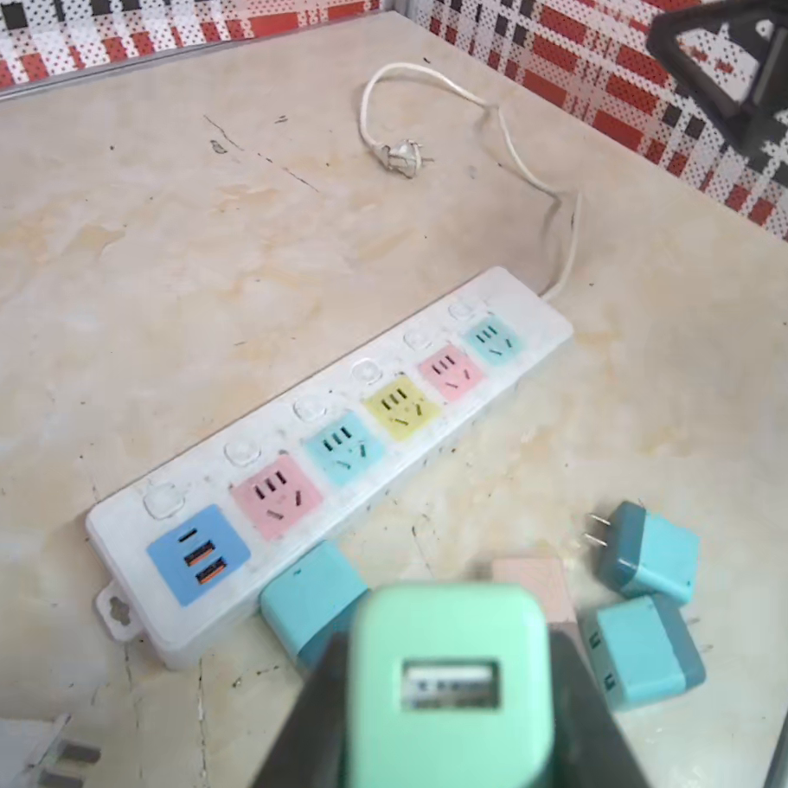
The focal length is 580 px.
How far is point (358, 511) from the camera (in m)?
0.30
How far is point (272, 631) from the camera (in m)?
0.28
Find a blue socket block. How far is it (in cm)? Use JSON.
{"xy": [197, 553], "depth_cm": 26.7}
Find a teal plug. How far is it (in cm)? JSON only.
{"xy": [451, 657], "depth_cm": 7.3}
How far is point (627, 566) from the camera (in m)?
0.31
